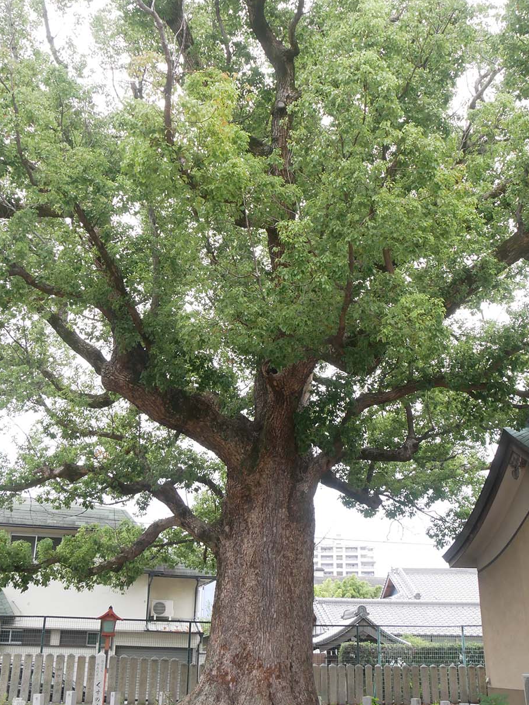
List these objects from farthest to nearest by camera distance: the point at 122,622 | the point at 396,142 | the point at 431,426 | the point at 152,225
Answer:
1. the point at 122,622
2. the point at 431,426
3. the point at 152,225
4. the point at 396,142

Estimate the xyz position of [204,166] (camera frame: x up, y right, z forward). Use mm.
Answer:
(2477, -793, 8881)

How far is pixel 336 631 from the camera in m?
22.0

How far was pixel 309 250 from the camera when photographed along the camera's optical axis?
857 cm

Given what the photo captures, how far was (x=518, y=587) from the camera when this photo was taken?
1205 cm

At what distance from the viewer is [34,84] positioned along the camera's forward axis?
32.6ft

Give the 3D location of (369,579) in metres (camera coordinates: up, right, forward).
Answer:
(-26.04, 12.11, 78.92)

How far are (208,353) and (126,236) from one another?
7.37 ft

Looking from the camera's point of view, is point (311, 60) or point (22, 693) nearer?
point (311, 60)

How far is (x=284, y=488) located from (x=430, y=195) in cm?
530

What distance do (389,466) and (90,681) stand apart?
7.74 meters

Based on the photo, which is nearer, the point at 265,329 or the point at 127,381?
the point at 265,329

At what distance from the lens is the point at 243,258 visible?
9.50 metres

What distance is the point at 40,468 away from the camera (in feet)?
47.9

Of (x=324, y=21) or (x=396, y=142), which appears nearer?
(x=396, y=142)

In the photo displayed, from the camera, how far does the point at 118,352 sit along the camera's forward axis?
1090 centimetres

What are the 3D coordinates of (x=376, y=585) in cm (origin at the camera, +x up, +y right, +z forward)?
(-2009, 966, 5937)

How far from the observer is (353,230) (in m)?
7.88

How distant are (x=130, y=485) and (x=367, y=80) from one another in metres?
10.2

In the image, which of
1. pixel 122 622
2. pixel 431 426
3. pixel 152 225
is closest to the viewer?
pixel 152 225

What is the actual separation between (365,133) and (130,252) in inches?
165

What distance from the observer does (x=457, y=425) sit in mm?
13085

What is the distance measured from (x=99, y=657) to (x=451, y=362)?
7636 mm
